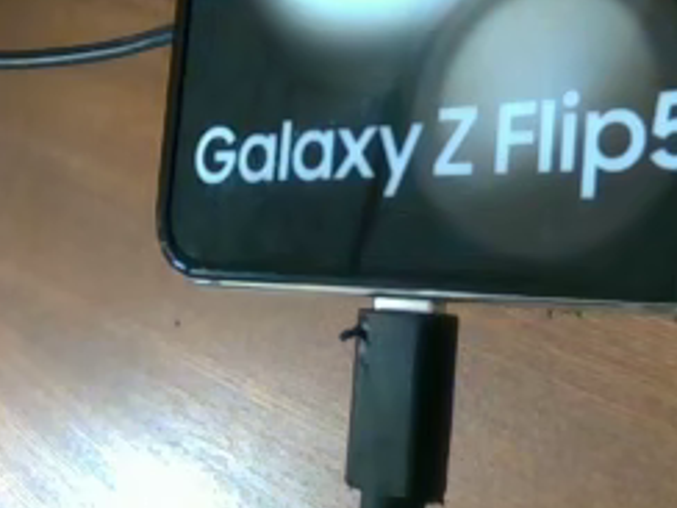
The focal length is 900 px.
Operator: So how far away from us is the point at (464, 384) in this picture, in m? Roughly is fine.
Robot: Maybe 0.36 m.
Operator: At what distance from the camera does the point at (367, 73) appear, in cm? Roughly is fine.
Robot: It's about 9 cm away.
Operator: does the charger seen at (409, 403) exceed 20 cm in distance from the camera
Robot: no
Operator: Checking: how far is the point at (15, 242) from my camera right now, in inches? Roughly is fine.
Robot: 22 in, roughly.
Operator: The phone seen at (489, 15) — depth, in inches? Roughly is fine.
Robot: It's 3 in away.
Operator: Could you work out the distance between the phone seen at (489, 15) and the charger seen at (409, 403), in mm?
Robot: It comes to 38 mm.
